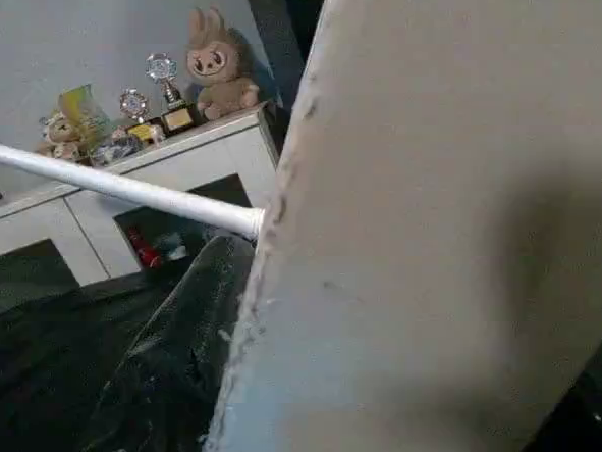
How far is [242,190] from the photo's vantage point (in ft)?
2.06

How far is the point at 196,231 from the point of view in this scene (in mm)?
702

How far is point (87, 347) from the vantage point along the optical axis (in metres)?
0.43

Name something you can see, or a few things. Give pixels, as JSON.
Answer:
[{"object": "plush toy", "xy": [217, 66]}]

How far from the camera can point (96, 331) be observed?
469 mm

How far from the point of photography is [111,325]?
18.27 inches
